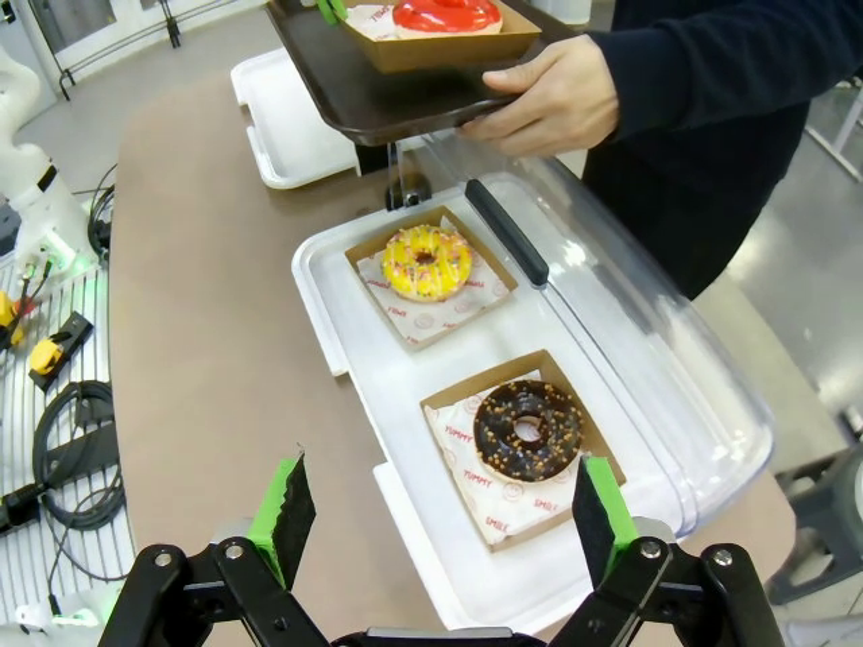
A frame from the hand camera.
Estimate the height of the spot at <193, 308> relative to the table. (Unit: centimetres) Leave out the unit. 0.0
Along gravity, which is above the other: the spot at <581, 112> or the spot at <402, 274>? spot at <581, 112>
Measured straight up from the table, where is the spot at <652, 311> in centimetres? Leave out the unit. 17.6
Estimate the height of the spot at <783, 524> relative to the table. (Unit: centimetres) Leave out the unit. 0.0
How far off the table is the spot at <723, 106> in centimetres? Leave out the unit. 24.9
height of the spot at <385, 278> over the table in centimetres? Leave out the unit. 1.5
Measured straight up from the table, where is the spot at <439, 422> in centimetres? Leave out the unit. 1.6
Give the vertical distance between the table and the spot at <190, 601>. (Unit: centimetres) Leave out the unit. 32.0
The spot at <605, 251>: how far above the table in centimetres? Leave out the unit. 17.5
